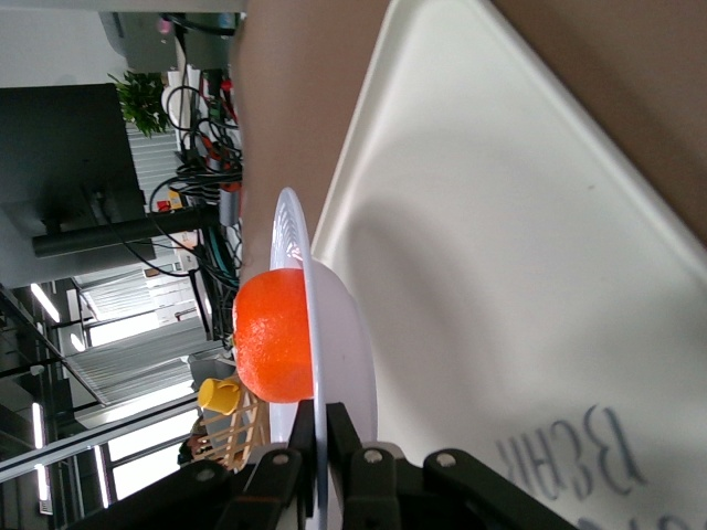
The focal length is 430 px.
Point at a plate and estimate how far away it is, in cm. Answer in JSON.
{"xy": [331, 364], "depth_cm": 16.3}
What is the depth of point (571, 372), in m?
0.159
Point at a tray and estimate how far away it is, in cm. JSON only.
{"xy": [475, 254], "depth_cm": 19.1}
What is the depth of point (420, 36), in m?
0.186
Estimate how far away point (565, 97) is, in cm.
13.0
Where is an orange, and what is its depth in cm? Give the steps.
Pixel: (272, 335)
Opposite edges: (266, 272), (276, 402)
Apparent span = √((276 − 266)² + (402 − 272)²) = 130 px
Real span ≈ 6.1 cm
Distance = focal length × real span ÷ apparent span = 430 × 6.1 ÷ 130 = 20.2 cm
